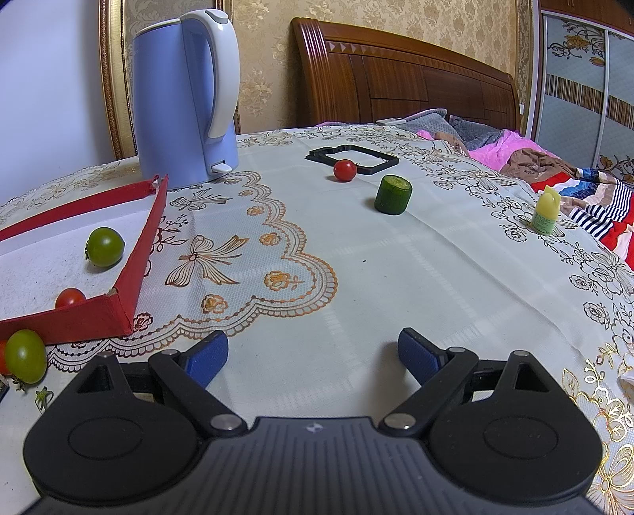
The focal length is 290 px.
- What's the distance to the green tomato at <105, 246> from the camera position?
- roughly 7.7 in
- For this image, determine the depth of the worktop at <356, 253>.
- roughly 8.9 in
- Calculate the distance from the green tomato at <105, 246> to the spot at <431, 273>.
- roughly 10.0 in
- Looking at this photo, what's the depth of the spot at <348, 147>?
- roughly 17.9 in
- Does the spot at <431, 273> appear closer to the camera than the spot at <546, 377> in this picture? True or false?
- false
